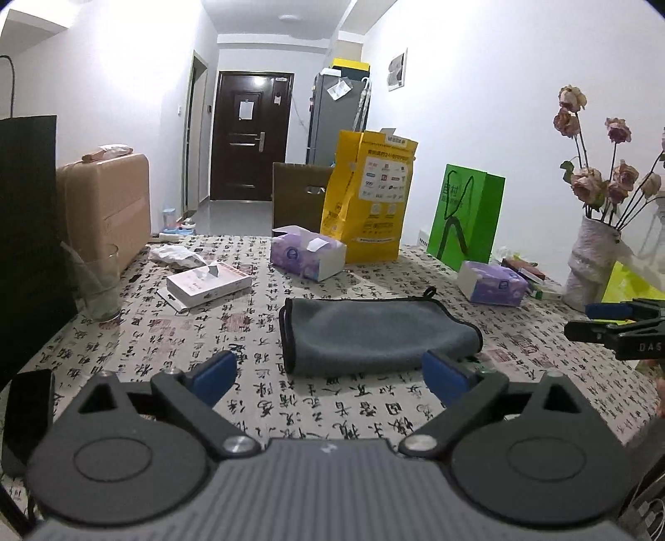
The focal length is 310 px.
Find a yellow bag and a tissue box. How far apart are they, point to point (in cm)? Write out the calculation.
Yellow bag: at (370, 208), depth ≈ 65.8 cm
Tissue box: at (308, 254), depth ≈ 59.9 cm
Offset in the image plane ≈ 16.6 cm
Depth offset = 65.8 - 59.9 = 5.9 cm
Straight-line distance = √(offset in the image plane² + depth offset²) = √(16.6² + 5.9²) = 17.6 cm
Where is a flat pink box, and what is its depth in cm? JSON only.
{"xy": [208, 283], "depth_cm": 50.8}
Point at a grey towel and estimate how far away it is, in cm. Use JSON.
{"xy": [370, 333], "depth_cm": 44.1}
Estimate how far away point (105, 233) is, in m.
0.424
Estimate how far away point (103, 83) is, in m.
1.681
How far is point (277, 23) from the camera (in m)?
3.040
